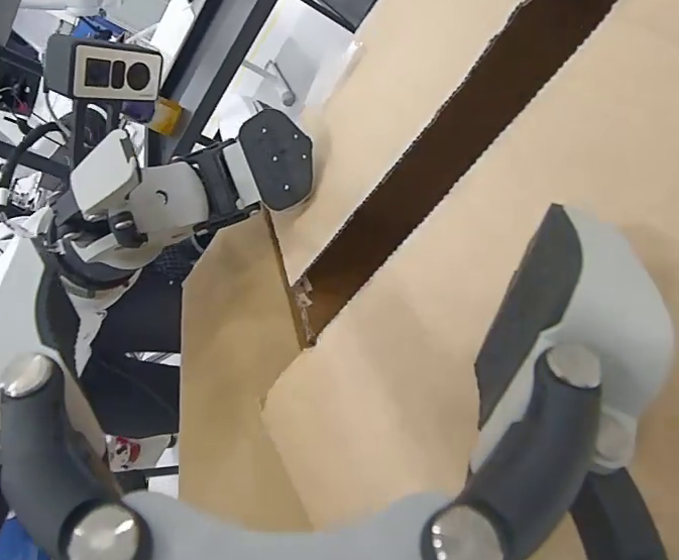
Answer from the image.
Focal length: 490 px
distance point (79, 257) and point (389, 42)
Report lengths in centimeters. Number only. 21.7
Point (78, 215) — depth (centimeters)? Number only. 24.0
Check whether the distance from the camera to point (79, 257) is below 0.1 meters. no
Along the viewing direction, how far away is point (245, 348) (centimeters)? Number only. 29.5
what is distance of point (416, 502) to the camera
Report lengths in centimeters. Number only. 7.0
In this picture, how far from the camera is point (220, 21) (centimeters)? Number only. 74.3
